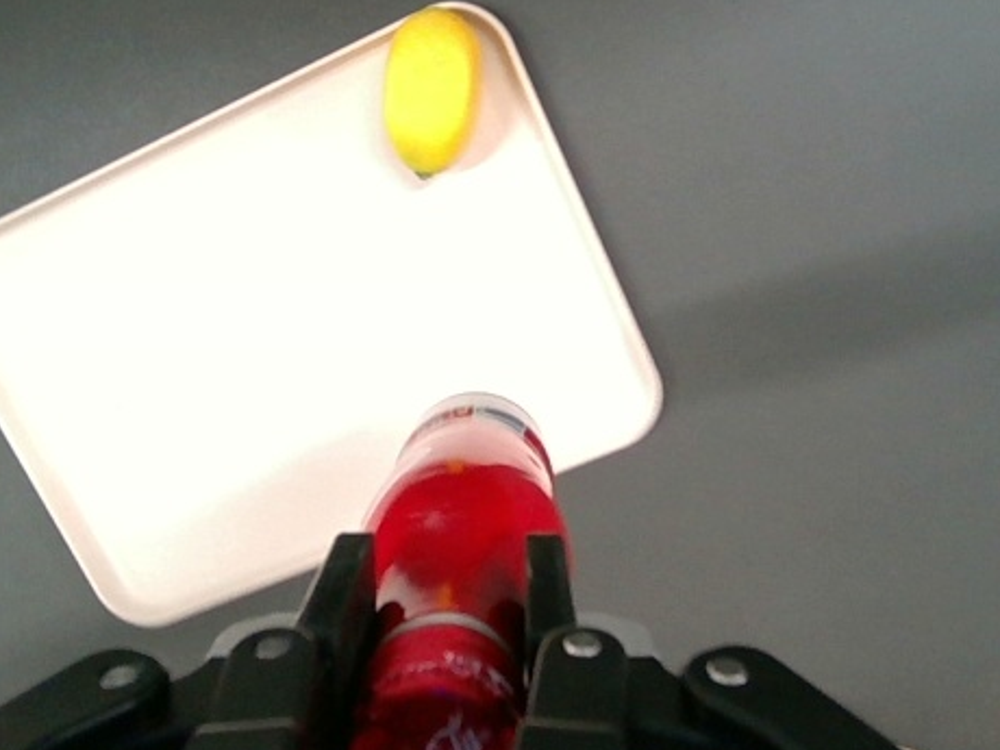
(1) Along whichever side is longest, how long is the yellow fruit in millimeters? A rough figure will do. Just the number.
Solution: 83
(2) Any idea how wide the yellow fruit is in millimeters? A rough figure will do. Just the number.
Solution: 47
(3) How much distance separates the camera from the yellow fruit in millimeters? A rough figure will do. Just the number.
Solution: 402
